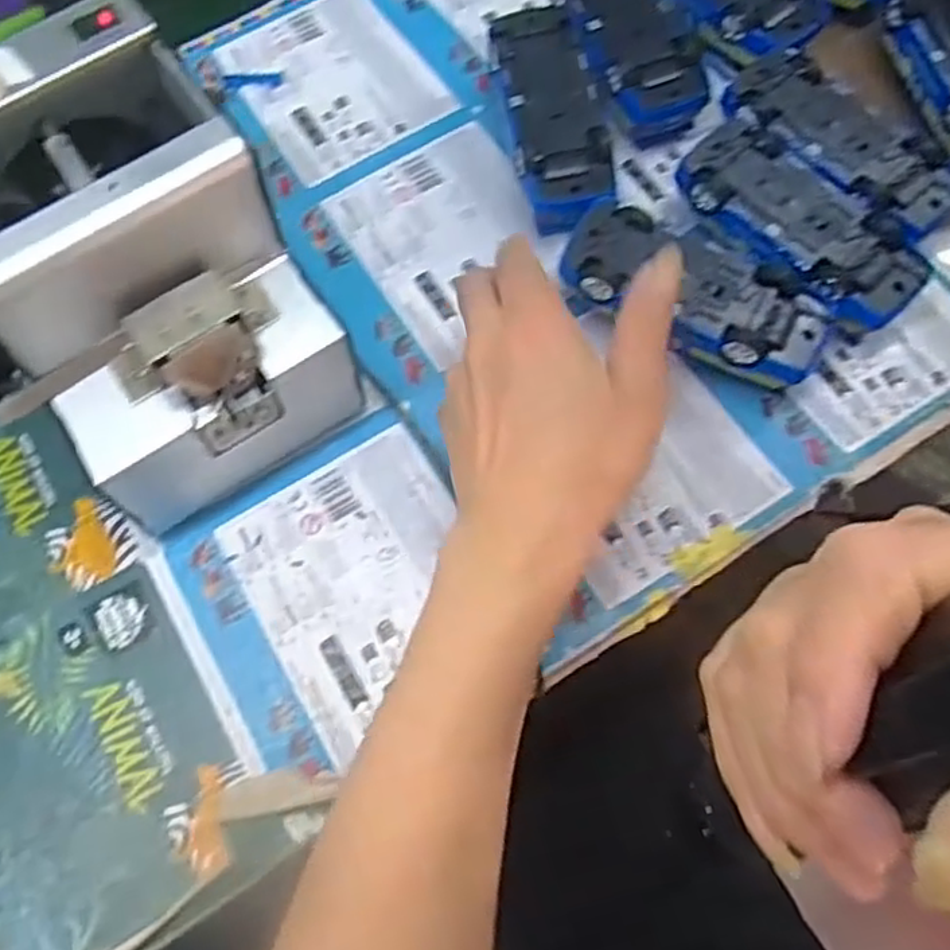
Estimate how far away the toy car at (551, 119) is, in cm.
48.0
